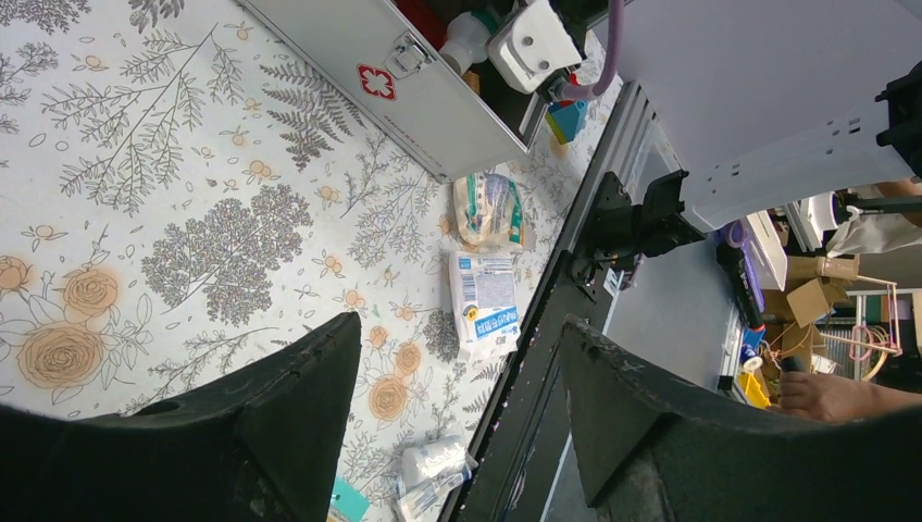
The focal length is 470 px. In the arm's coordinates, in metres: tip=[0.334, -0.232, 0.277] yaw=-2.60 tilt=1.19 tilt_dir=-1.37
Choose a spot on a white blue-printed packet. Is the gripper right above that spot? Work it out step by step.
White blue-printed packet: pixel (482, 274)
Going straight down, the gripper lands at: (232, 343)
Error right in the picture ≈ 0.232 m
Error up in the picture ≈ 0.076 m
Picture right, in the arm's axes = (cos(yaw), sin(yaw)) = (cos(-2.60), sin(-2.60)) = (-0.857, -0.516)
Picture up, in the arm's axes = (-sin(yaw), cos(yaw)) = (0.516, -0.857)
Move = error right × picture right + error up × picture up = 0.232 × (-0.857, -0.516) + 0.076 × (0.516, -0.857) = (-0.160, -0.185) m
Goal = tip + move = (0.334, -0.232) + (-0.160, -0.185) = (0.174, -0.417) m
Distance to move = √((-0.160)² + (-0.185)²) = 0.245 m
Lined up (within 0.02 m)? 0.245 ≥ 0.02, so no
